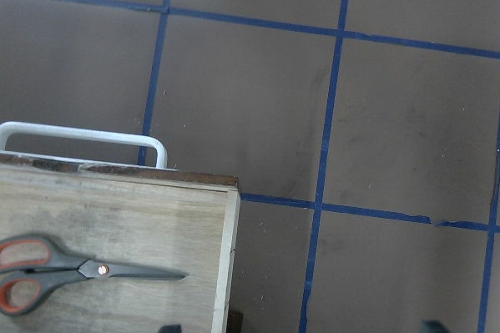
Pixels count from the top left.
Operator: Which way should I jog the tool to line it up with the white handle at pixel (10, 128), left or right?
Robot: Left
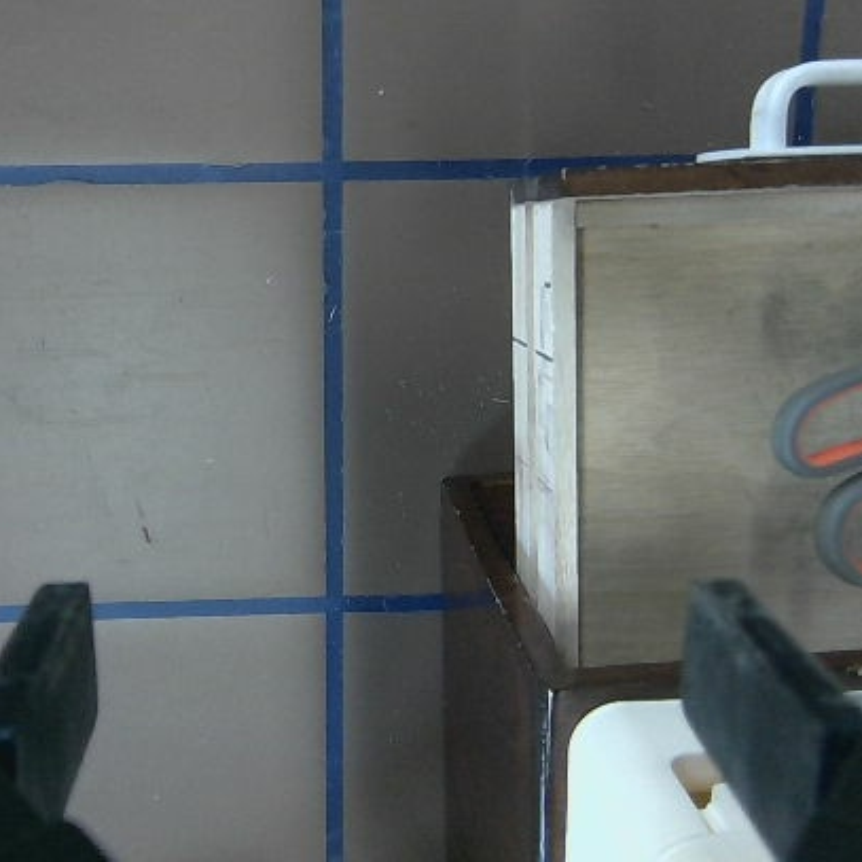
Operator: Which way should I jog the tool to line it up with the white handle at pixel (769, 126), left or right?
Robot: Right
